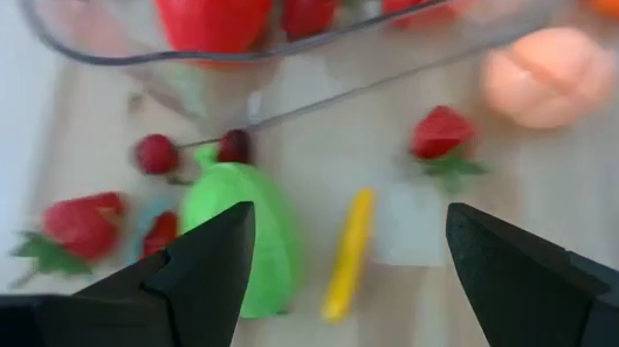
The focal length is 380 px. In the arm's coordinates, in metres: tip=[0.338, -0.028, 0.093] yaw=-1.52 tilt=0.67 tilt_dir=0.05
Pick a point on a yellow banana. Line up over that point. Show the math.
Yellow banana: at (357, 231)
Spot straight below the gripper: (338, 243)
Offset right in the picture ≈ 0.009 m
Offset up in the picture ≈ 0.006 m
Picture right, in the arm's axes = (cos(yaw), sin(yaw)) = (cos(-1.52), sin(-1.52)) = (0.051, -0.999)
Picture up, in the arm's axes = (-sin(yaw), cos(yaw)) = (0.999, 0.051)
Move = offset right · picture right + offset up · picture up = 0.009 · (0.051, -0.999) + 0.006 · (0.999, 0.051) = (0.006, -0.009) m
Goal = tip + move = (0.338, -0.028) + (0.006, -0.009) = (0.344, -0.037) m
Length of the move = √(0.006² + (-0.009)²) = 0.011 m
Lined up before moving (within 0.02 m)? 0.011 < 0.02, so yes
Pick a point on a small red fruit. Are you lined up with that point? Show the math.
Small red fruit: at (157, 153)
Spot straight below the gripper: (338, 243)
Offset right in the picture ≈ -0.089 m
Offset up in the picture ≈ 0.042 m
Picture right, in the arm's axes = (cos(yaw), sin(yaw)) = (cos(-1.52), sin(-1.52)) = (0.051, -0.999)
Picture up, in the arm's axes = (-sin(yaw), cos(yaw)) = (0.999, 0.051)
Move = offset right · picture right + offset up · picture up = -0.089 · (0.051, -0.999) + 0.042 · (0.999, 0.051) = (0.037, 0.091) m
Goal = tip + move = (0.338, -0.028) + (0.037, 0.091) = (0.375, 0.063) m
Length of the move = √(0.037² + 0.091²) = 0.098 m
Lined up (within 0.02 m)? 0.098 ≥ 0.02, so no
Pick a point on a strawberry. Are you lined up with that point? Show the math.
Strawberry: at (310, 2)
Spot straight below the gripper: (338, 243)
Offset right in the picture ≈ -0.014 m
Offset up in the picture ≈ 0.117 m
Picture right, in the arm's axes = (cos(yaw), sin(yaw)) = (cos(-1.52), sin(-1.52)) = (0.051, -0.999)
Picture up, in the arm's axes = (-sin(yaw), cos(yaw)) = (0.999, 0.051)
Move = offset right · picture right + offset up · picture up = -0.014 · (0.051, -0.999) + 0.117 · (0.999, 0.051) = (0.116, 0.020) m
Goal = tip + move = (0.338, -0.028) + (0.116, 0.020) = (0.454, -0.008) m
Length of the move = √(0.116² + 0.020²) = 0.118 m
Lined up (within 0.02 m)? 0.118 ≥ 0.02, so no
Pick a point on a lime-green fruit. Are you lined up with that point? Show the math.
Lime-green fruit: at (233, 182)
Spot straight below the gripper: (338, 243)
Offset right in the picture ≈ -0.047 m
Offset up in the picture ≈ 0.023 m
Picture right, in the arm's axes = (cos(yaw), sin(yaw)) = (cos(-1.52), sin(-1.52)) = (0.051, -0.999)
Picture up, in the arm's axes = (-sin(yaw), cos(yaw)) = (0.999, 0.051)
Move = offset right · picture right + offset up · picture up = -0.047 · (0.051, -0.999) + 0.023 · (0.999, 0.051) = (0.021, 0.048) m
Goal = tip + move = (0.338, -0.028) + (0.021, 0.048) = (0.359, 0.020) m
Length of the move = √(0.021² + 0.048²) = 0.052 m
Lined up (within 0.02 m)? 0.052 ≥ 0.02, so no
